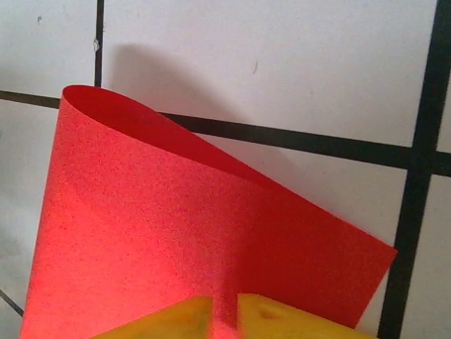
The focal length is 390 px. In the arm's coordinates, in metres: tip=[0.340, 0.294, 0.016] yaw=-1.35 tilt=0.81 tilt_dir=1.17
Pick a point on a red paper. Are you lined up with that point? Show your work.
Red paper: at (155, 220)
Going straight down, the gripper lands at: (224, 315)
Gap right in the image ≈ -0.015 m
Gap up in the image ≈ 0.023 m
Image right, in the arm's axes = (cos(yaw), sin(yaw)) = (cos(-1.35), sin(-1.35)) = (0.219, -0.976)
Image up, in the arm's axes = (-sin(yaw), cos(yaw)) = (0.976, 0.219)
Move = gap right × image right + gap up × image up = -0.015 × (0.219, -0.976) + 0.023 × (0.976, 0.219) = (0.019, 0.020) m
Goal = tip + move = (0.340, 0.294) + (0.019, 0.020) = (0.359, 0.314) m
Distance to move = √(0.019² + 0.020²) = 0.028 m
Lined up (within 0.02 m)? 0.028 ≥ 0.02, so no
